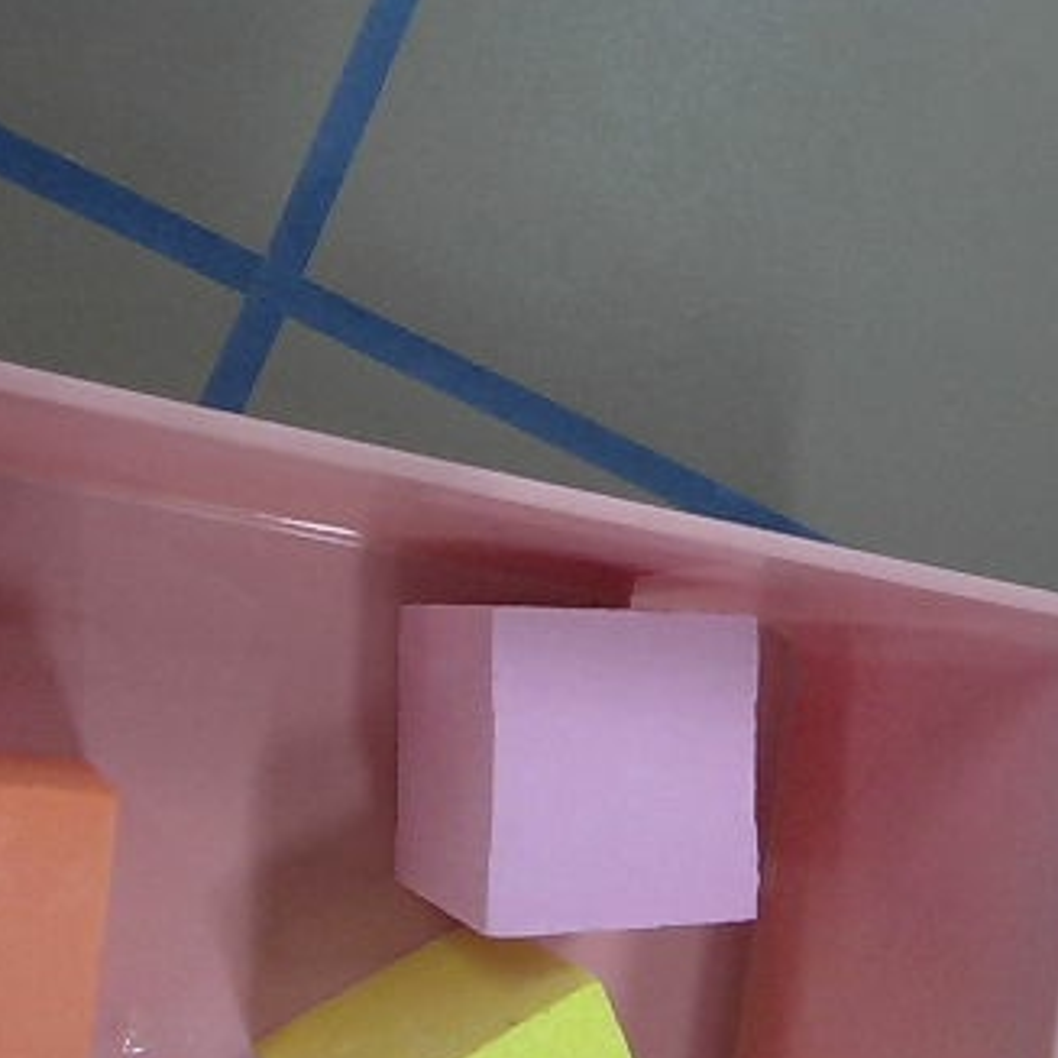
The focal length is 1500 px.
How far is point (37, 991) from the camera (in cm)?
25.9
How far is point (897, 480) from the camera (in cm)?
40.4
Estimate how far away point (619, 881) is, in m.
0.298
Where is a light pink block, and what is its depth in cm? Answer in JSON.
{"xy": [574, 742], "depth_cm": 29.7}
